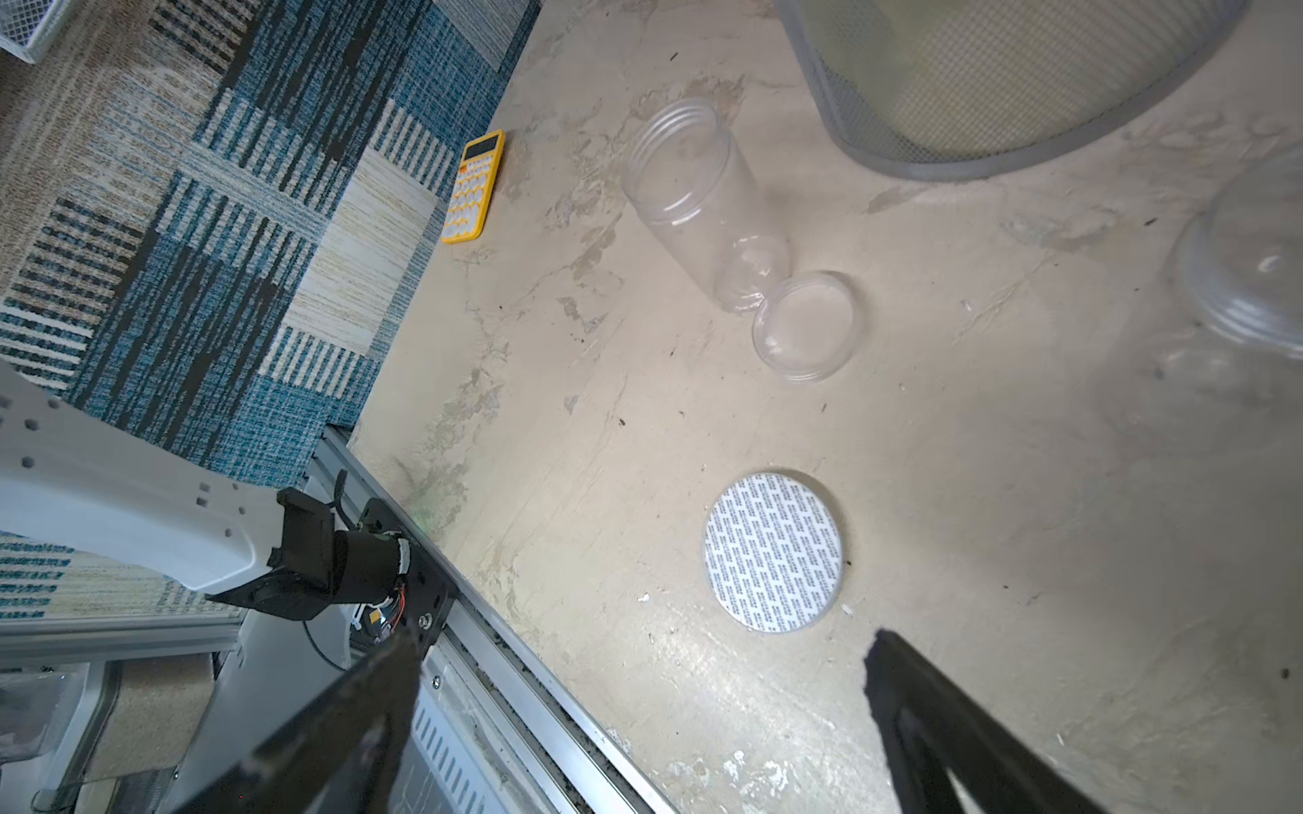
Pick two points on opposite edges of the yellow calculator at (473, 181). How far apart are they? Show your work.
Physical size ~ 14.3 cm
Endpoints: (459, 242), (485, 135)
Size in the image = sqrt((485 - 459)**2 + (242 - 135)**2) = 110 px
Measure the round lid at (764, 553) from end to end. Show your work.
Physical size ~ 8.2 cm
Endpoints: (705, 562), (840, 542)
Size in the image = sqrt((840 - 705)**2 + (562 - 542)**2) = 136 px
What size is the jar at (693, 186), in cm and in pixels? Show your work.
Physical size ~ 12.7 cm
Endpoints: (651, 119), (763, 299)
Size in the image = sqrt((763 - 651)**2 + (299 - 119)**2) = 212 px
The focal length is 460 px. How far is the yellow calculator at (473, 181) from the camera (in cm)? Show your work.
Distance from the camera = focal length * physical size / size in the image = 460 * 14.3 / 110 = 59.8 cm
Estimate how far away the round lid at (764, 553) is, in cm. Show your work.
Distance from the camera = focal length * physical size / size in the image = 460 * 8.2 / 136 = 27.7 cm
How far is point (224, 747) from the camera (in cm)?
57.2
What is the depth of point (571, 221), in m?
0.482
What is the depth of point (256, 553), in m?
0.344
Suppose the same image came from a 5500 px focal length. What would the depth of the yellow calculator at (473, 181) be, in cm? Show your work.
Distance from the camera = focal length * physical size / size in the image = 5500 * 14.3 / 110 = 715.0 cm
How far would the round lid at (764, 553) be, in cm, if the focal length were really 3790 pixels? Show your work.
Distance from the camera = focal length * physical size / size in the image = 3790 * 8.2 / 136 = 228.5 cm
